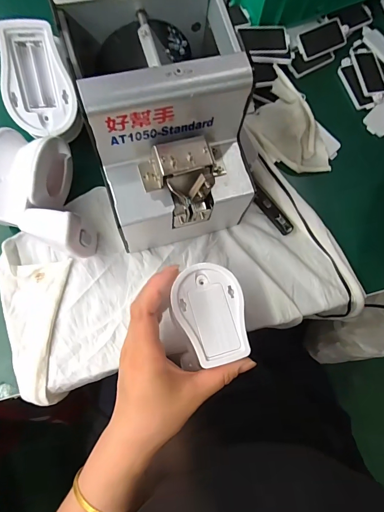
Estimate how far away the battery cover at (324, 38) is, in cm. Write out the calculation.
Edges: (298, 51), (342, 30)
Physical size ≈ 6.0 cm
Size in pixels = sqrt((342 - 298)^2 + (51 - 30)^2) = 49 px
Focal length ≈ 330 px
Distance = focal length * physical size / size in pixels = 330 * 6.0 / 49 = 40.4 cm
